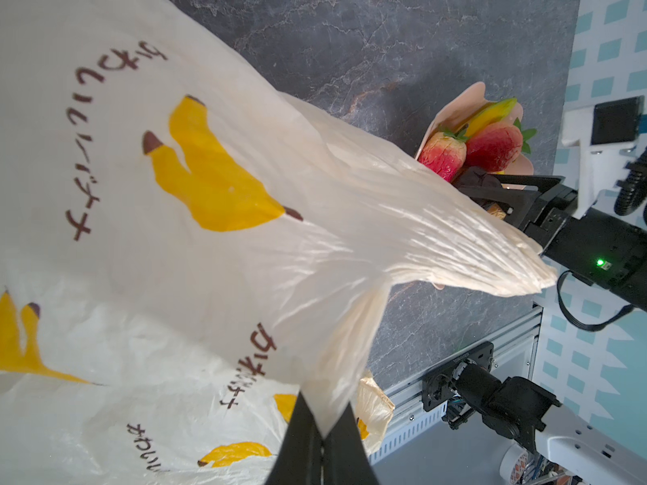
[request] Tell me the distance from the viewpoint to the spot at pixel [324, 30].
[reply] Approximately 28.4 cm.
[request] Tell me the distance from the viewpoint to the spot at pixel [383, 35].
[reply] Approximately 32.0 cm.
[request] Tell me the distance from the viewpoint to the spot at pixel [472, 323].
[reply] Approximately 54.0 cm.
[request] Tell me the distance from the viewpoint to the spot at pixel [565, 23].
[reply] Approximately 50.9 cm.
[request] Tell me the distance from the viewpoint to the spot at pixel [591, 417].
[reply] Approximately 63.1 cm.
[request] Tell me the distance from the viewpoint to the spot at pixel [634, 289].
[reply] Approximately 23.6 cm.
